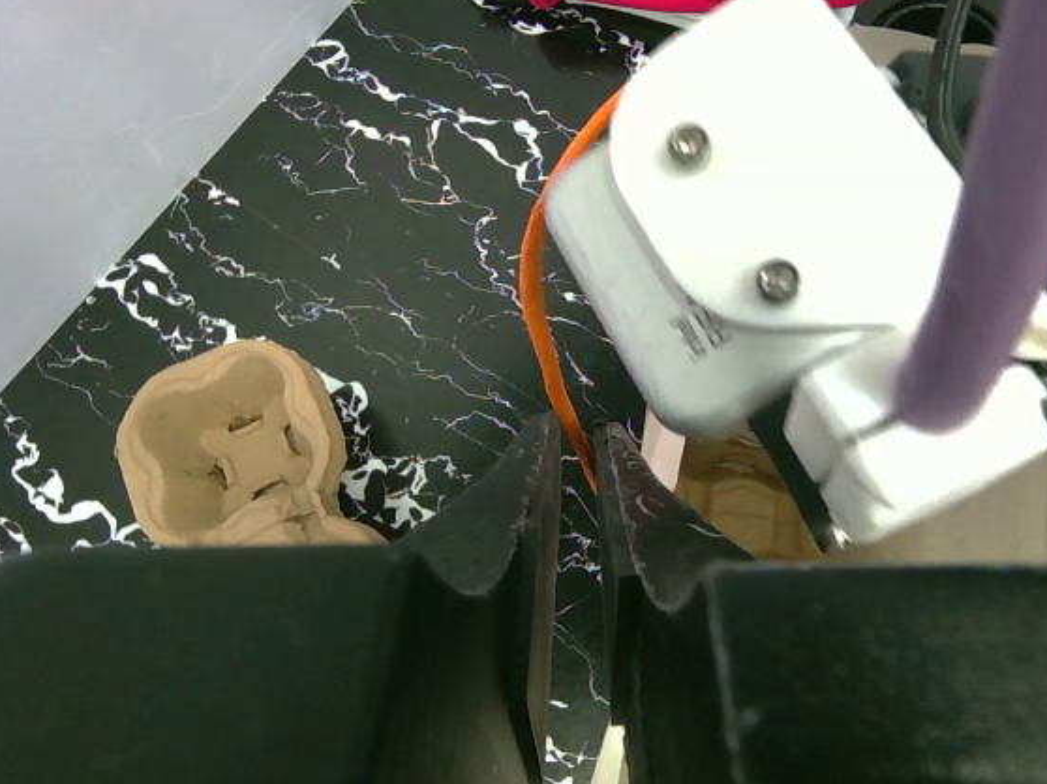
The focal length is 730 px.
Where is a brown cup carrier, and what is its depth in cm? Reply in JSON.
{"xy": [233, 454], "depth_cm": 42.2}
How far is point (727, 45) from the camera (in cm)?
9.2
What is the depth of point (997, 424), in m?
0.063
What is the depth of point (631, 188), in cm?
9.2
